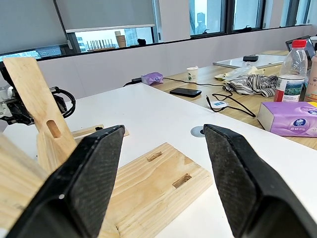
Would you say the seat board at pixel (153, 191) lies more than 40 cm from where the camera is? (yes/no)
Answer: No.
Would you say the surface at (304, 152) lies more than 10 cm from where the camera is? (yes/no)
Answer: Yes.
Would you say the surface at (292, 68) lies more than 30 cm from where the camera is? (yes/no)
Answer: Yes.
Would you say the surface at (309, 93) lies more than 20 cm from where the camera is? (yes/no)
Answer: Yes.
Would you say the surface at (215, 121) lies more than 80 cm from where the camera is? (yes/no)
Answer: No.
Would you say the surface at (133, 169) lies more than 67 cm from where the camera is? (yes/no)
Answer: No.
